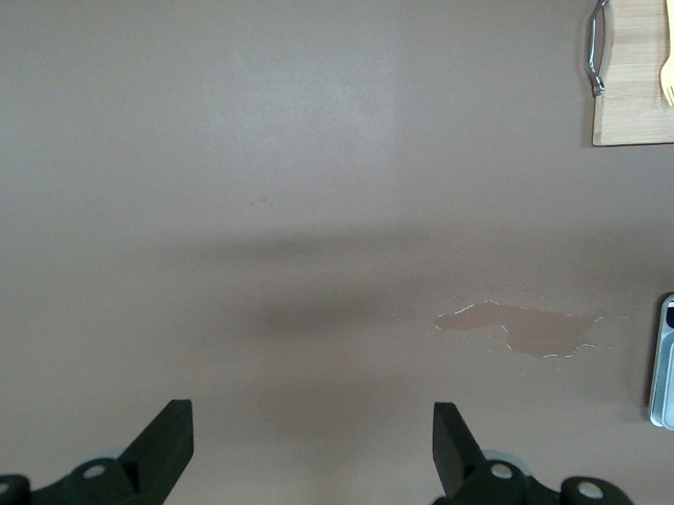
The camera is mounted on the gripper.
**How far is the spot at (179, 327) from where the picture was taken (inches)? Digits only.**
20.6

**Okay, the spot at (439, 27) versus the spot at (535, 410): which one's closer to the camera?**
spot at (439, 27)

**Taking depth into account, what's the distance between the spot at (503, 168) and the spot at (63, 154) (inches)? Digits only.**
20.7

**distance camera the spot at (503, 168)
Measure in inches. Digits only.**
20.0

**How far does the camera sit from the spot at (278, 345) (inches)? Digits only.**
21.2

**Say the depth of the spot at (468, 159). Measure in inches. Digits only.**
19.8

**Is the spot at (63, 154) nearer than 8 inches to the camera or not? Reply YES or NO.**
NO

